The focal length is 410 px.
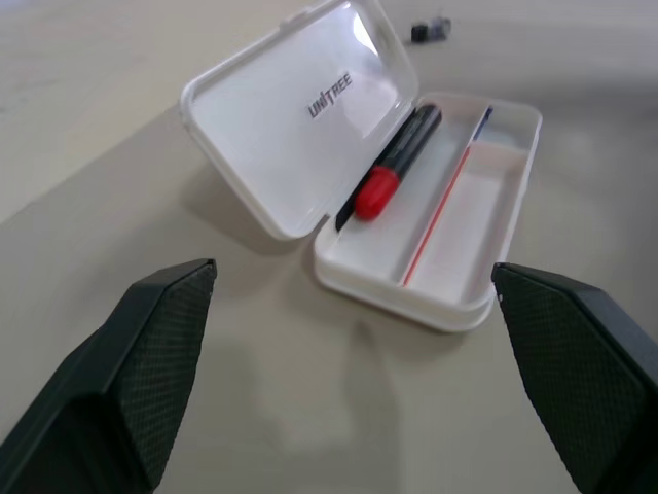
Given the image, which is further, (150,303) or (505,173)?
(505,173)

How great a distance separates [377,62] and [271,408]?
0.724 feet

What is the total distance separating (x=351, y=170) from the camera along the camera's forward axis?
0.234 meters

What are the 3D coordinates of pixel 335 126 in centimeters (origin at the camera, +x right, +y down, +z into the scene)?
(0.4, -7.0, 23.2)

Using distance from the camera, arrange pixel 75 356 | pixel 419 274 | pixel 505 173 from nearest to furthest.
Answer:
pixel 75 356
pixel 419 274
pixel 505 173

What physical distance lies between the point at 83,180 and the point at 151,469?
29.1 centimetres

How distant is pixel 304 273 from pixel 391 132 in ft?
0.370

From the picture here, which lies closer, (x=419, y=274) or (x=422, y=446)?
(x=422, y=446)

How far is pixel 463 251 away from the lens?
220mm

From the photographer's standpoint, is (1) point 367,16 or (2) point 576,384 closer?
(2) point 576,384

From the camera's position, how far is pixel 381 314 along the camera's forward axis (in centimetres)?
19.7

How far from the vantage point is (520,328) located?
89mm

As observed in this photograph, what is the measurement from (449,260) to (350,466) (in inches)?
4.46

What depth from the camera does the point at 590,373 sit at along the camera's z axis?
0.066m

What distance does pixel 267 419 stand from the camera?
0.162 metres

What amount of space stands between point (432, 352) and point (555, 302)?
0.368 ft

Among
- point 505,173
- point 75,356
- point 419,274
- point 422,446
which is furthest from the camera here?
point 505,173

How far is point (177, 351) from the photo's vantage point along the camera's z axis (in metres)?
0.076

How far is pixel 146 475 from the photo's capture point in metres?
0.065

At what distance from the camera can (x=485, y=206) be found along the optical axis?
245 mm

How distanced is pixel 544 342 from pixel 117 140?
0.354 meters

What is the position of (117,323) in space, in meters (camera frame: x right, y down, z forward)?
(-0.035, 0.012, 0.067)

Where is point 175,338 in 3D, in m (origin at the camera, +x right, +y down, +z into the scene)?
(-0.029, 0.017, 0.075)
